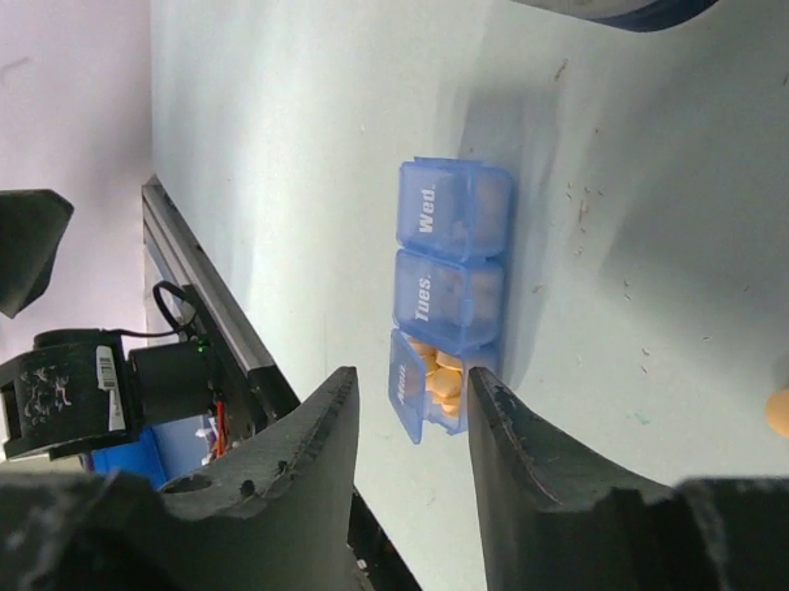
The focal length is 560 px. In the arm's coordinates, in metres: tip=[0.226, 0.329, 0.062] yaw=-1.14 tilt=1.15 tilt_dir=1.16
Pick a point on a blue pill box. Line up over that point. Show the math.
Blue pill box: at (445, 292)
Spot straight below the gripper: (537, 358)
Error right in the image ≈ -0.018 m
Error up in the image ≈ 0.020 m
Image right, in the arm's axes = (cos(yaw), sin(yaw)) = (cos(-1.14), sin(-1.14)) = (0.418, -0.909)
Image up, in the arm's axes = (-sin(yaw), cos(yaw)) = (0.909, 0.418)
Move = error right · image right + error up · image up = -0.018 · (0.418, -0.909) + 0.020 · (0.909, 0.418) = (0.011, 0.025) m
Target = tip + move = (0.226, 0.329) + (0.011, 0.025) = (0.237, 0.354) m
Distance to move = √(0.011² + 0.025²) = 0.027 m
Lined up already (within 0.02 m)? 0.027 ≥ 0.02, so no
